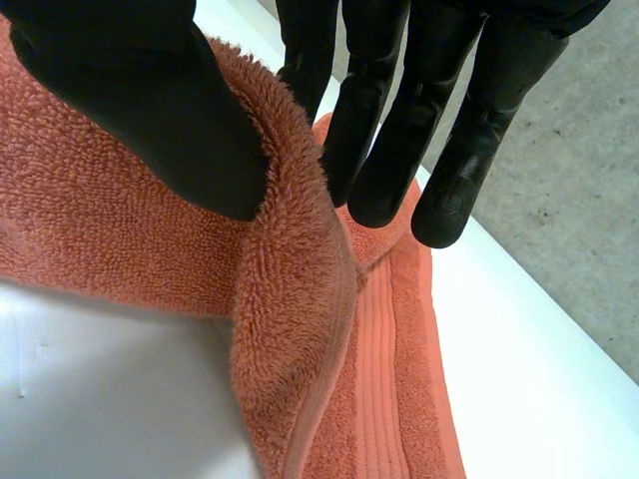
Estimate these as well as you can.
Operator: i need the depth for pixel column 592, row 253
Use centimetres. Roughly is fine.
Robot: 55 centimetres
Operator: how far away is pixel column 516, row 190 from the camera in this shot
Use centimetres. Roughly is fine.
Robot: 60 centimetres
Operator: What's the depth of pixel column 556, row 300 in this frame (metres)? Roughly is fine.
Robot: 0.59 metres
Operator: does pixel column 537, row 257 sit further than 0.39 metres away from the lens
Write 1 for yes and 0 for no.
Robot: 1
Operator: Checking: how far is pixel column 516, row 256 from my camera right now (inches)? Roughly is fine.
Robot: 24 inches
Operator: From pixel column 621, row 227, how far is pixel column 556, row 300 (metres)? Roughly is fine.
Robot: 0.13 metres
